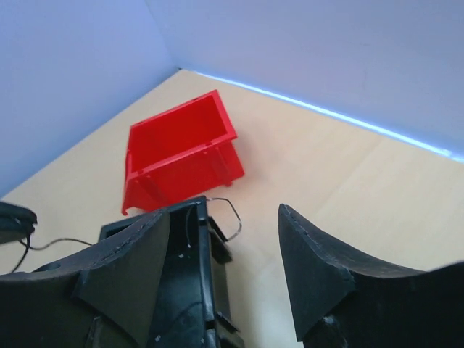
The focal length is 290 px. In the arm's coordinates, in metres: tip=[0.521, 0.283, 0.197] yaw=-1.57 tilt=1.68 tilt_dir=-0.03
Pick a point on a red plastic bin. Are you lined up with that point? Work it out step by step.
Red plastic bin: at (181, 155)
Going straight down, the gripper lands at: (279, 324)
Gap right in the picture ≈ -0.082 m
Gap up in the picture ≈ 0.169 m
Picture right, in the arm's axes = (cos(yaw), sin(yaw)) = (cos(-1.57), sin(-1.57)) = (0.001, -1.000)
Picture up, in the arm's axes = (-sin(yaw), cos(yaw)) = (1.000, 0.001)
Move = gap right × picture right + gap up × picture up = -0.082 × (0.001, -1.000) + 0.169 × (1.000, 0.001) = (0.169, 0.082) m
Target = tip + move = (0.521, 0.283) + (0.169, 0.082) = (0.690, 0.365) m
Length of the move = √(0.169² + 0.082²) = 0.188 m
Lined up (within 0.02 m)? 0.188 ≥ 0.02, so no
